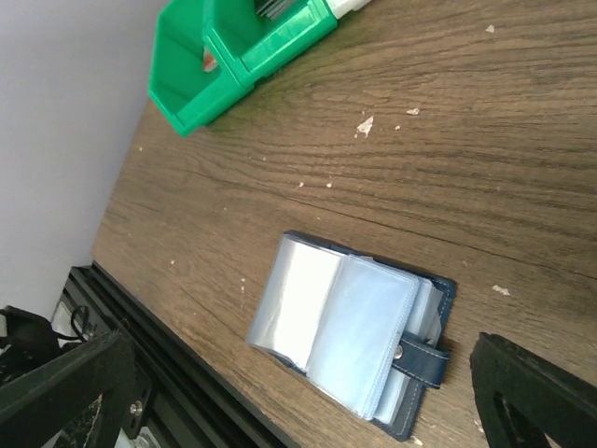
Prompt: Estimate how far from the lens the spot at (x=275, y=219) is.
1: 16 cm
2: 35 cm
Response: 2

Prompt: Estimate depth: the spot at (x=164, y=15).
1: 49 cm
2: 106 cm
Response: 1

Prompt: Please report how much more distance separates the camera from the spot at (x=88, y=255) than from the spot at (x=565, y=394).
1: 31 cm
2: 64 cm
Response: 2

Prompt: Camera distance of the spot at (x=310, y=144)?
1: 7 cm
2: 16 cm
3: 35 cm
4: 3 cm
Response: 3

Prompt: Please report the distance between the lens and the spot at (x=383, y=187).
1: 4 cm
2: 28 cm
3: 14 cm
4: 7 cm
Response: 2

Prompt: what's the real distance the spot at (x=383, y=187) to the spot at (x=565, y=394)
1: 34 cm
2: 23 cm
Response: 2

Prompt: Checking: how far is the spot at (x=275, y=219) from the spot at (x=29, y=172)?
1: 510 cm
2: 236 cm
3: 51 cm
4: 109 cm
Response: 3

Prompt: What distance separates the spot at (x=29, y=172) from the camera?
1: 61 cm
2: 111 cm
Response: 1

